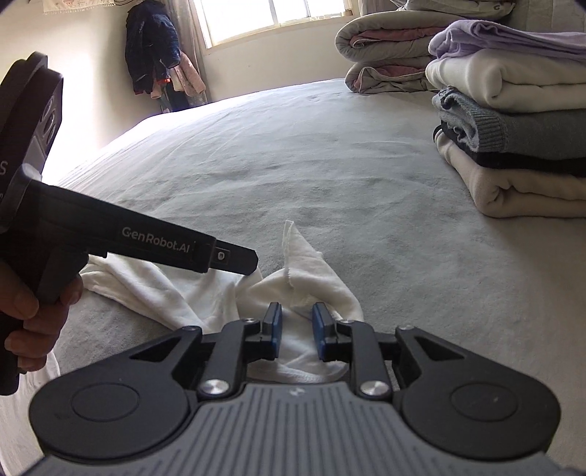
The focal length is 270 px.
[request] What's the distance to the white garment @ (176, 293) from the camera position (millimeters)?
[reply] 175 mm.
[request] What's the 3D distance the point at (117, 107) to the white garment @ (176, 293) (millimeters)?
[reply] 2627 mm.
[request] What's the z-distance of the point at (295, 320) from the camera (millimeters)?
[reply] 147 mm.
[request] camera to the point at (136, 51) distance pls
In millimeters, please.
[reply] 1699 mm.
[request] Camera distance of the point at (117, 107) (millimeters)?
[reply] 1876 mm.
